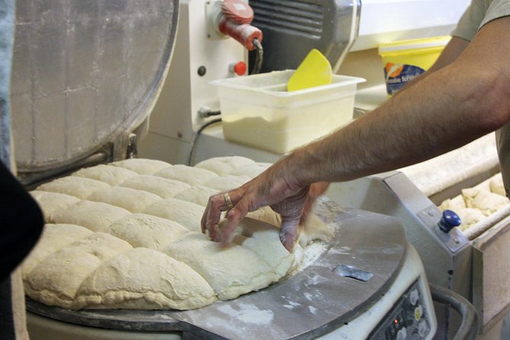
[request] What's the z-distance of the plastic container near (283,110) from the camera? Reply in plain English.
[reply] The camera sees the plastic container near (283,110) at a depth of 1.62 m.
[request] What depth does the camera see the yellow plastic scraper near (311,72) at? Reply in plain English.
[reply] In this image, the depth of the yellow plastic scraper near (311,72) is roughly 1.72 m.
